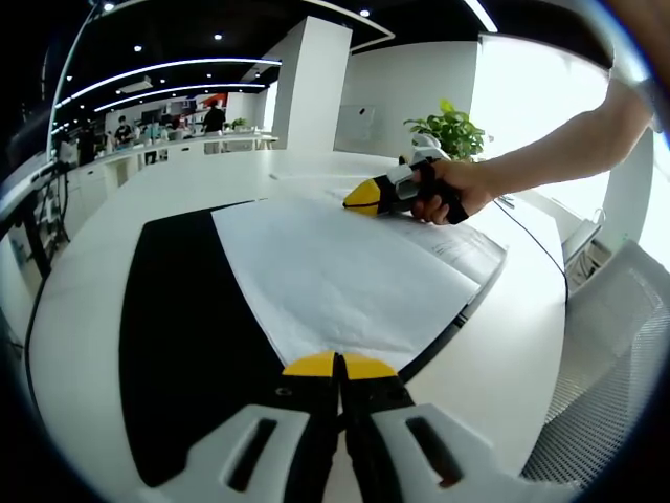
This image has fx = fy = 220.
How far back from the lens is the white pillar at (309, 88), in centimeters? ~224.9 centimeters.
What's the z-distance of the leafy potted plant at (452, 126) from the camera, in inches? ~28.5 inches.
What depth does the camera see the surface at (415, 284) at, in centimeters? ~18.5 centimeters.
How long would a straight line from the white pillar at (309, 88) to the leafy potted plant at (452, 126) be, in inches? ~92.3 inches.
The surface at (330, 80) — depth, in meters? ~2.314 meters.
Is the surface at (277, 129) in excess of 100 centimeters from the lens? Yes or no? Yes.
